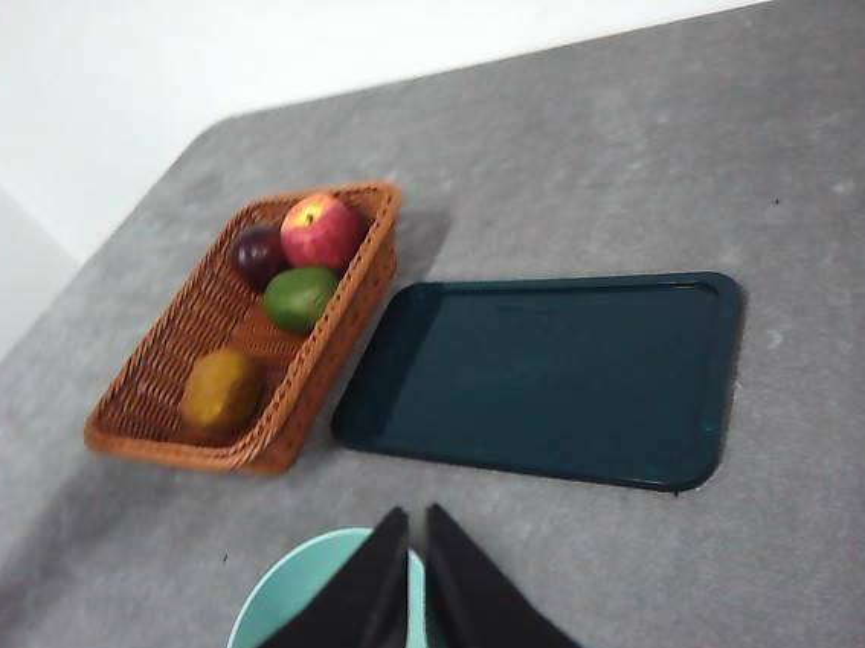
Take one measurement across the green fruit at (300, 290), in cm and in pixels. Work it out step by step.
Actual size ≈ 5.8 cm
Edge pixels: (279, 329), (313, 267)
Size in the image = √((313 − 279)² + (329 − 267)²) = 71 px
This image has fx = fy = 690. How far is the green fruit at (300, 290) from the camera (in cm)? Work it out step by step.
Distance from the camera = focal length × actual size ÷ size in the image = 690 × 5.8 ÷ 71 = 56.4 cm
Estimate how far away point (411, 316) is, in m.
0.557
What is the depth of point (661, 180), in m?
0.545
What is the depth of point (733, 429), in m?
0.389
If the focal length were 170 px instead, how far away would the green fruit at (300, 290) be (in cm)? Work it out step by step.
Distance from the camera = focal length × actual size ÷ size in the image = 170 × 5.8 ÷ 71 = 13.9 cm
